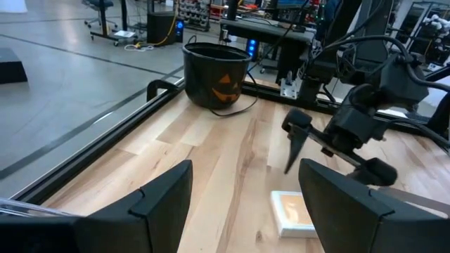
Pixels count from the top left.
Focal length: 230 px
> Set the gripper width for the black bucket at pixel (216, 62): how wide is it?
Roughly 148 mm.
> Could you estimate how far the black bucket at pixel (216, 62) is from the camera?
504 mm or so.
